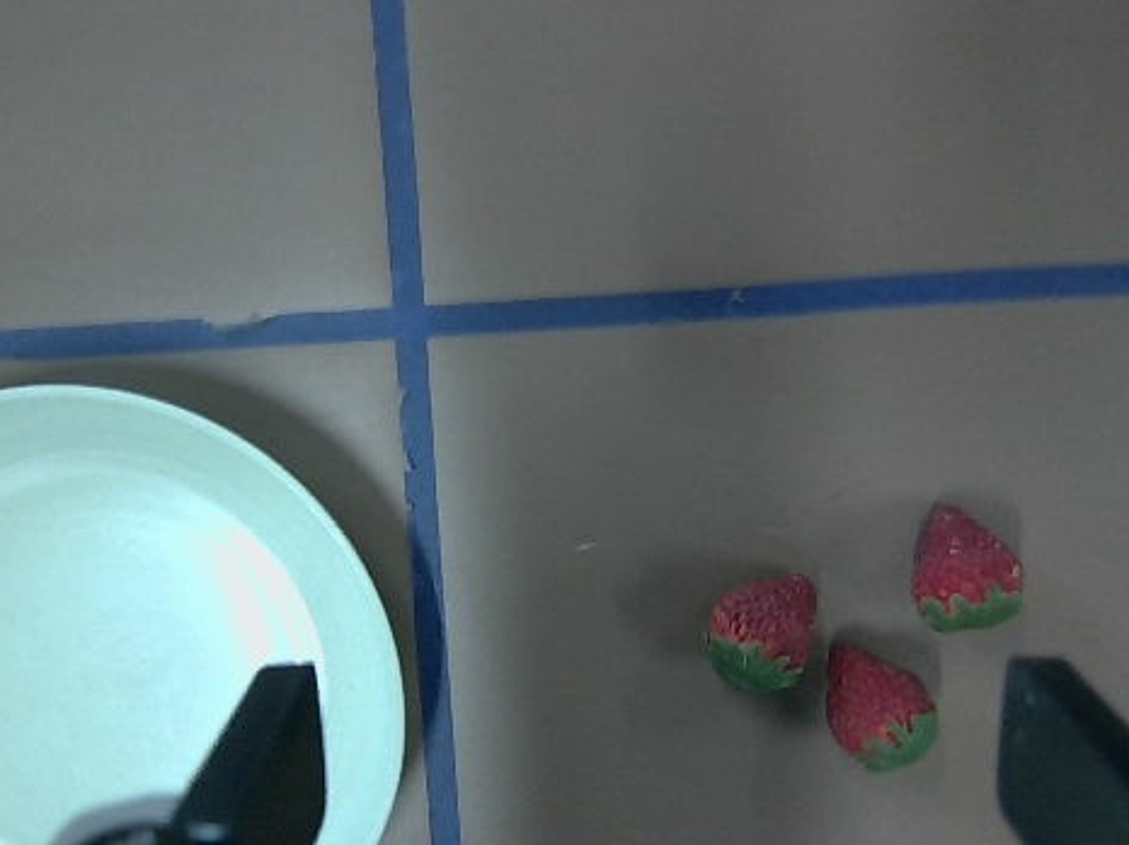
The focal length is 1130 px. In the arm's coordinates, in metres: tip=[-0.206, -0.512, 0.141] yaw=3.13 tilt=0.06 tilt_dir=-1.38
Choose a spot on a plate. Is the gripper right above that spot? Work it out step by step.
Plate: pixel (42, 587)
Going straight down, the gripper lands at: (636, 449)
Error right in the picture ≈ -0.186 m
Error up in the picture ≈ -0.039 m
Picture right, in the arm's axes = (cos(yaw), sin(yaw)) = (cos(3.13), sin(3.13)) = (-1.000, 0.012)
Picture up, in the arm's axes = (-sin(yaw), cos(yaw)) = (-0.012, -1.000)
Move = error right × picture right + error up × picture up = -0.186 × (-1.000, 0.012) + (-0.039) × (-0.012, -1.000) = (0.186, 0.037) m
New position = tip + move = (-0.206, -0.512) + (0.186, 0.037) = (-0.020, -0.475) m
Length of the move = √(0.186² + 0.037²) = 0.190 m
Lined up (within 0.02 m)? 0.190 ≥ 0.02, so no
